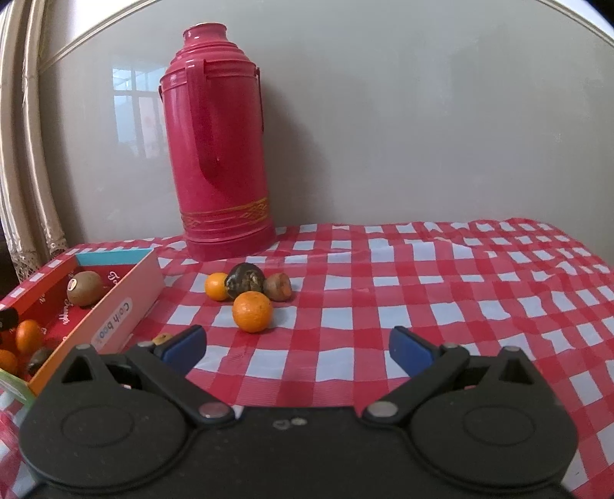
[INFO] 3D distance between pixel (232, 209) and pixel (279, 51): 30.1 cm.
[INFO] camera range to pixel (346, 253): 36.8 cm.
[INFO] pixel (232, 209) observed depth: 38.3 cm.
